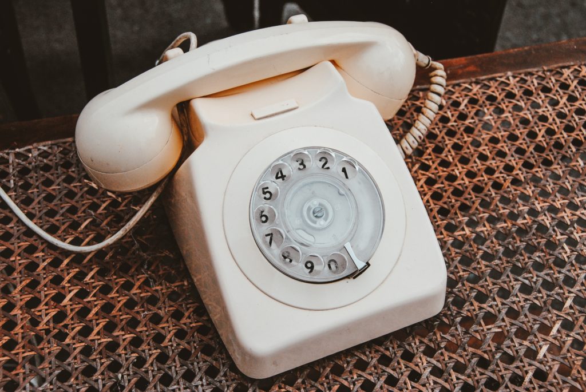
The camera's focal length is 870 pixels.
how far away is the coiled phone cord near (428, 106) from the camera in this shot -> Maybe 58.6 centimetres.
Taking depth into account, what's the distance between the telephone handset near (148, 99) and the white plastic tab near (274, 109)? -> The distance is about 7.6 centimetres.
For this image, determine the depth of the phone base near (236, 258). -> Looks like 49.6 centimetres.
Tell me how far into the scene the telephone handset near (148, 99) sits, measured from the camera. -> The depth is 51.3 centimetres.
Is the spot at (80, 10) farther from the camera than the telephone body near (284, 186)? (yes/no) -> yes
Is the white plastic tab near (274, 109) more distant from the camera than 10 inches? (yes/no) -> yes
